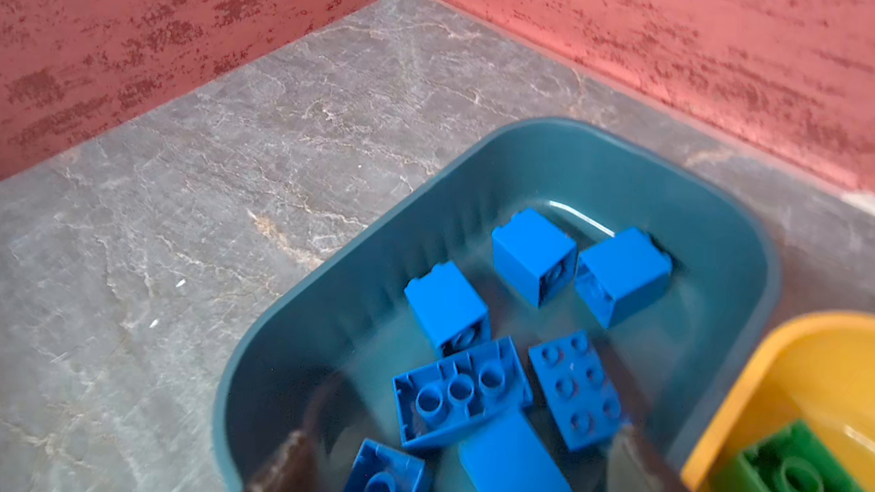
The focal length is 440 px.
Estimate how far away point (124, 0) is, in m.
0.45
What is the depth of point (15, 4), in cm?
39.9
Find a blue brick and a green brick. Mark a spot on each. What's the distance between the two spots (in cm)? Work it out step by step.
Blue brick: at (458, 391), depth: about 21.4 cm
Green brick: at (784, 489), depth: about 16.3 cm
Difference in the image plane: about 12.2 cm
Depth difference = 21.4 - 16.3 = 5.1 cm
Distance = sqrt(difference in the image plane^2 + depth difference^2) = sqrt(12.2^2 + 5.1^2) = 13.2 cm
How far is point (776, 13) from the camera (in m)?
0.30
